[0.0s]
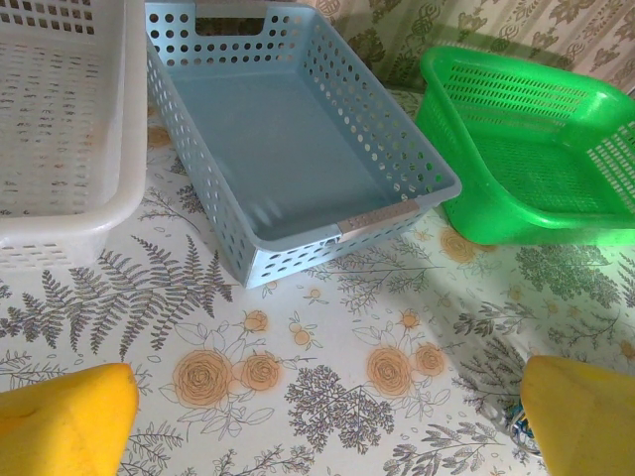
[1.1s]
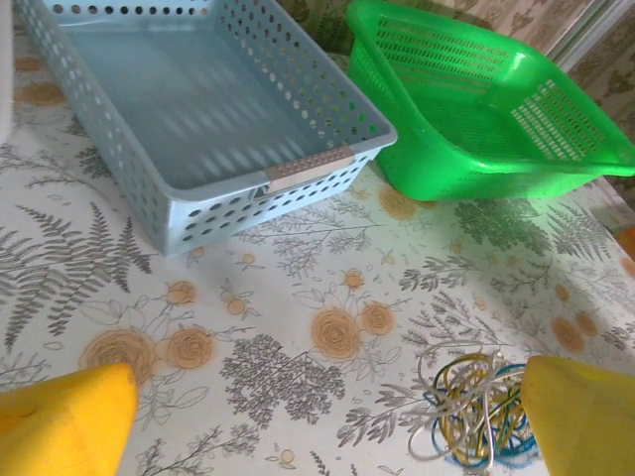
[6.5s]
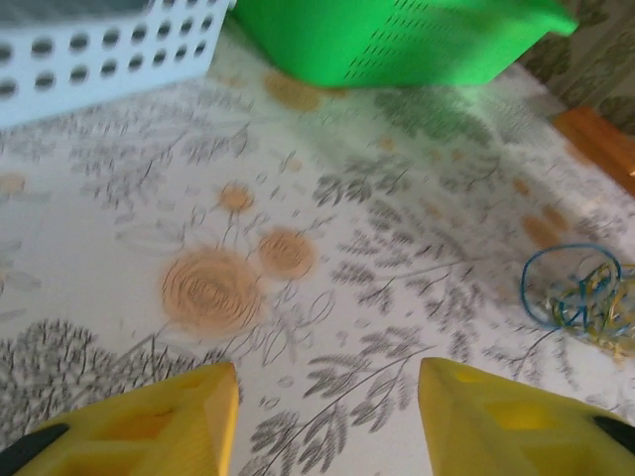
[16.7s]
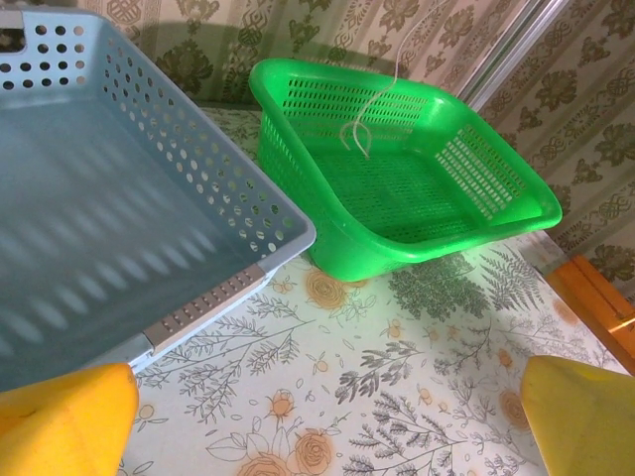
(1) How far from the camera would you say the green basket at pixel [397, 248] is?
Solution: The green basket at pixel [397, 248] has a depth from the camera of 11.4 in.
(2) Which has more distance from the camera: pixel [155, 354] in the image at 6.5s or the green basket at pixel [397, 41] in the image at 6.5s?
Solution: Checking the green basket at pixel [397, 41] in the image at 6.5s against pixel [155, 354] in the image at 6.5s, the farther from the camera turns out to be the green basket at pixel [397, 41] in the image at 6.5s.
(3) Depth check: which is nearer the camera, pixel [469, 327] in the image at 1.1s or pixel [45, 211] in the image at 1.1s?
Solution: Depth-wise, of pixel [469, 327] in the image at 1.1s and pixel [45, 211] in the image at 1.1s, the nearer is pixel [45, 211] in the image at 1.1s.
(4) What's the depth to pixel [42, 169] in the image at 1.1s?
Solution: Looking through the camera, pixel [42, 169] in the image at 1.1s is about 11.0 in away.
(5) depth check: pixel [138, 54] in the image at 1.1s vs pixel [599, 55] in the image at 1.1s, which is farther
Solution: Between pixel [599, 55] in the image at 1.1s and pixel [138, 54] in the image at 1.1s, the one that lies farther from the camera is pixel [599, 55] in the image at 1.1s.
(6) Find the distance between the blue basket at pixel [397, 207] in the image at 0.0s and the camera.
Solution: The camera's distance to the blue basket at pixel [397, 207] in the image at 0.0s comes out to 12.0 in.
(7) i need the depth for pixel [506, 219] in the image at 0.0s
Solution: The depth of pixel [506, 219] in the image at 0.0s is 14.4 in.
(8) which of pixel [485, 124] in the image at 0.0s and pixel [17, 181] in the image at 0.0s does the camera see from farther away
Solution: In terms of distance to the camera, between pixel [485, 124] in the image at 0.0s and pixel [17, 181] in the image at 0.0s the larger belongs to pixel [485, 124] in the image at 0.0s.
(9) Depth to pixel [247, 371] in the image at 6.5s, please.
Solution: Measured from the camera, pixel [247, 371] in the image at 6.5s is 5.7 in away.
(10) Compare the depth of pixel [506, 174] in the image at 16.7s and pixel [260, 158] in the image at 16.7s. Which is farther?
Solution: Between pixel [506, 174] in the image at 16.7s and pixel [260, 158] in the image at 16.7s, the one lying at greater depth is pixel [506, 174] in the image at 16.7s.
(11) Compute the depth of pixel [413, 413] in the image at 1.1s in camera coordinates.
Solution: The z-distance from the camera to pixel [413, 413] in the image at 1.1s is 11.0 in.
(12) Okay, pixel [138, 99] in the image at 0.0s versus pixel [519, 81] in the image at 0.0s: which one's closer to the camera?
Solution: Measured from the camera, the closer of pixel [138, 99] in the image at 0.0s and pixel [519, 81] in the image at 0.0s is pixel [138, 99] in the image at 0.0s.
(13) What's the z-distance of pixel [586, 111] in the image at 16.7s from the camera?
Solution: The distance from the camera to pixel [586, 111] in the image at 16.7s is 25.2 in.
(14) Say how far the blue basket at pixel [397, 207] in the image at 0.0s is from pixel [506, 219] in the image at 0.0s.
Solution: The segment joining the blue basket at pixel [397, 207] in the image at 0.0s and pixel [506, 219] in the image at 0.0s has a length of 5.2 in.
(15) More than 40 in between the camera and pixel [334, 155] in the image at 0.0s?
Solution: No
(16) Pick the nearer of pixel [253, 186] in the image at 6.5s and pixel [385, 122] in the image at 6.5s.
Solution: Of pixel [253, 186] in the image at 6.5s and pixel [385, 122] in the image at 6.5s, the lower depth value goes to pixel [253, 186] in the image at 6.5s.
